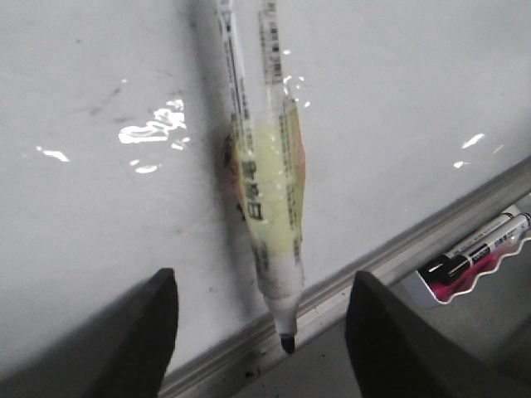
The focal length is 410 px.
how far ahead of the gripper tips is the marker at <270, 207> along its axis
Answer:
about 0.6 in
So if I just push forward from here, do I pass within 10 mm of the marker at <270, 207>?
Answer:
no
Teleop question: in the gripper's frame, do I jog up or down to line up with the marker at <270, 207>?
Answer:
up
